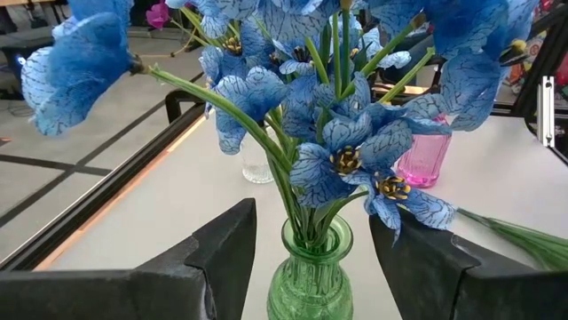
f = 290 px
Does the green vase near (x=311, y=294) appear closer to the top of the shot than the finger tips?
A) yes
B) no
B

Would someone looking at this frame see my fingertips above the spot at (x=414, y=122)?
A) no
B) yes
A

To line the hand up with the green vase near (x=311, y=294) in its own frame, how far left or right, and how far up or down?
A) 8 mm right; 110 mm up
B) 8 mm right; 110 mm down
B

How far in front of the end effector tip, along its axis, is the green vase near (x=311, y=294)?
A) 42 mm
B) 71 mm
B

